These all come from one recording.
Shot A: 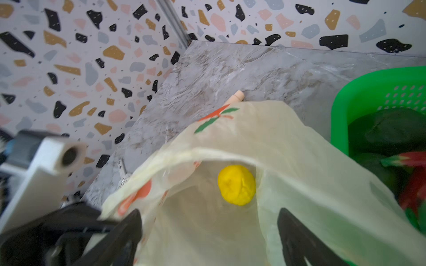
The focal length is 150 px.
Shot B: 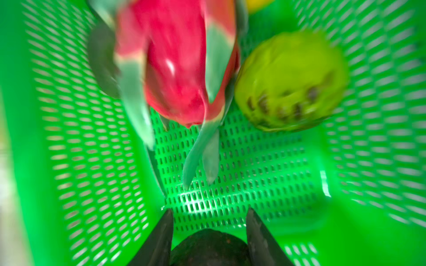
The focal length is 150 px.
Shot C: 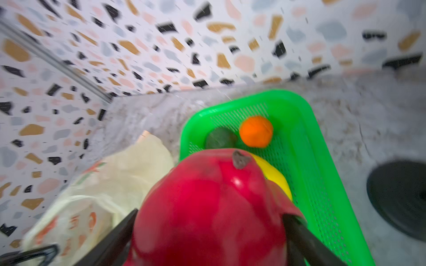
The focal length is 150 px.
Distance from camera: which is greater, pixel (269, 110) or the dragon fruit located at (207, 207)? Pixel (269, 110).
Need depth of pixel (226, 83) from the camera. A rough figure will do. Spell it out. Fifty-one centimetres.
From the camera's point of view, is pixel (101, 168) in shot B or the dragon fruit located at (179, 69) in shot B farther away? Pixel (101, 168) in shot B.
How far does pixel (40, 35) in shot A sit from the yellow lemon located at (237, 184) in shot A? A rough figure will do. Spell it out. Fifty-nine centimetres.
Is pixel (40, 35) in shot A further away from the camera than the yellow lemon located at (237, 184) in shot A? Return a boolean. True
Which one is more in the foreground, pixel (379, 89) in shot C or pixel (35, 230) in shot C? Pixel (35, 230) in shot C.
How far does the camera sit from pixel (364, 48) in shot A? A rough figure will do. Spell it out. Thirty-three centimetres.
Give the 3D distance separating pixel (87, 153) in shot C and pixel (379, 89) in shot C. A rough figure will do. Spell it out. Ninety-five centimetres.
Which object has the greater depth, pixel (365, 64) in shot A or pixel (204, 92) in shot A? Pixel (204, 92) in shot A.
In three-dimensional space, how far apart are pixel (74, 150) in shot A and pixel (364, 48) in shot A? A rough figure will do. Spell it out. Fifty-five centimetres.
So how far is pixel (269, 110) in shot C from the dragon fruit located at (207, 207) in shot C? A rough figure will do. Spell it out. Thirty-one centimetres.
